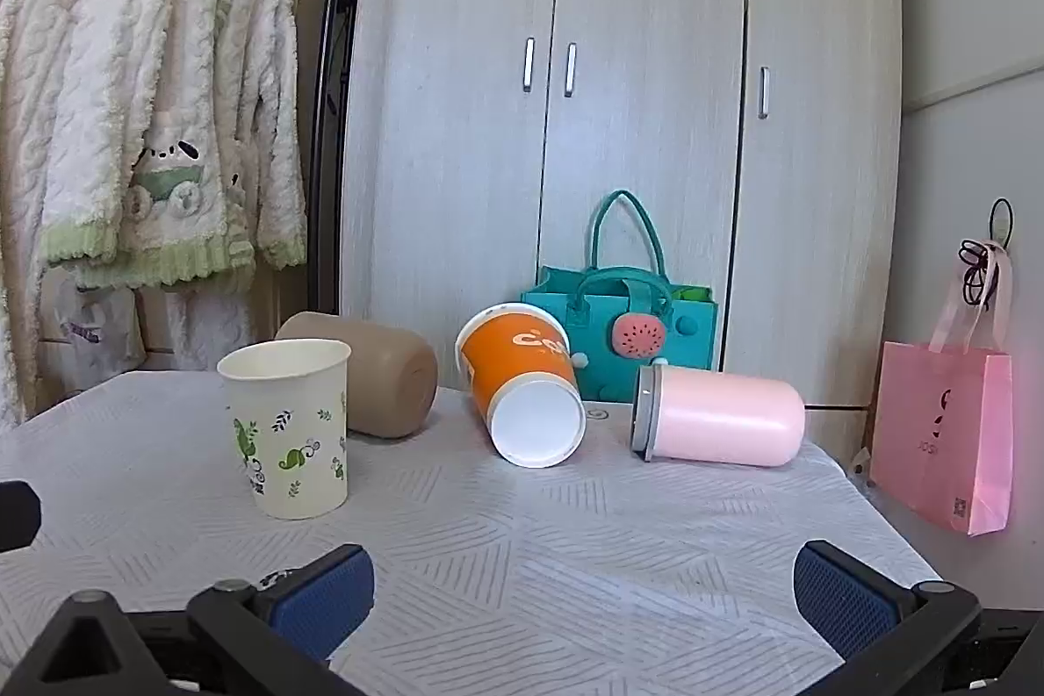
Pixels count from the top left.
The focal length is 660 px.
Q: If this photo were mirrored side-to-side, on which side of centre would the pink bag at pixel (941, 448) be: left or right?
A: Left
Q: Which side of centre, left or right, is the only one the pink bag at pixel (941, 448) is absent from?
A: Left
